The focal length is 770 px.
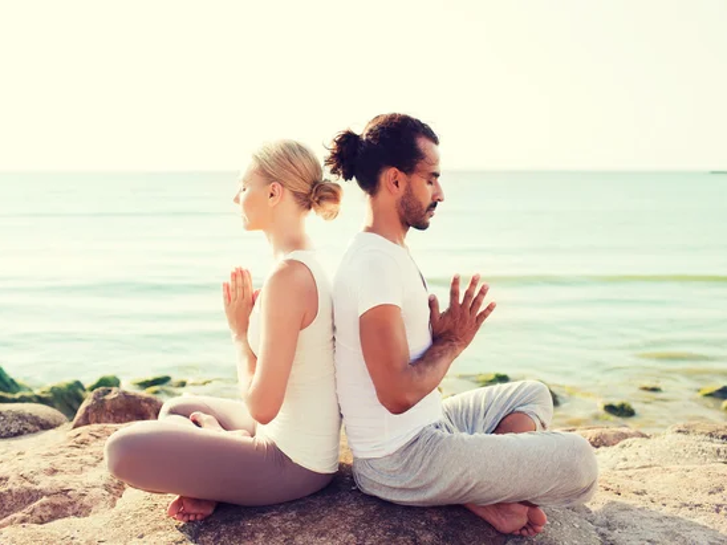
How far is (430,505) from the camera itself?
12.3 feet

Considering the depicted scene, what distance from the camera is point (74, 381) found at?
30.6ft

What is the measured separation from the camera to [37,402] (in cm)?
858

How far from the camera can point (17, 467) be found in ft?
16.0

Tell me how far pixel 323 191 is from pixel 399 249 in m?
0.50

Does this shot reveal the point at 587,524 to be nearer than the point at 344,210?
Yes

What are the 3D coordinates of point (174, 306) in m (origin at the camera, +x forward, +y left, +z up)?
(17.15, 4.22, -0.77)

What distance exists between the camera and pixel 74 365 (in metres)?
12.3

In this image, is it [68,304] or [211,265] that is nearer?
[68,304]

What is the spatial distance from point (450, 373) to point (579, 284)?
415 inches

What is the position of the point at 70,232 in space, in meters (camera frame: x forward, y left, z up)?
(35.63, 13.59, 1.85)

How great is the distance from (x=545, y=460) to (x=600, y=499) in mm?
1228

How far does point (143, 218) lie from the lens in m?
44.0

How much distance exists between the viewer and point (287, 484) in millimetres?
3714

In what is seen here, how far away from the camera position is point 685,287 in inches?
810

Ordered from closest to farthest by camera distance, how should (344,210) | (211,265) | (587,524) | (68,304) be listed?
(587,524)
(68,304)
(211,265)
(344,210)

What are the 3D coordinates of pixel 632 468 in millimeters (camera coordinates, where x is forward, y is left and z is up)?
(5574, -1933, -1413)

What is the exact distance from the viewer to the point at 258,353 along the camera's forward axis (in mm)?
3521

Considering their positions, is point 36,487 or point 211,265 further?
point 211,265

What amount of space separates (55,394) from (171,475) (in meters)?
6.00

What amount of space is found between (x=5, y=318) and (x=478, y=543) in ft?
47.9

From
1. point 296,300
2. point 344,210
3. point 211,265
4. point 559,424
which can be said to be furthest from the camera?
point 344,210

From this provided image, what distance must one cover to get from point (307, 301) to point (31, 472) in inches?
100
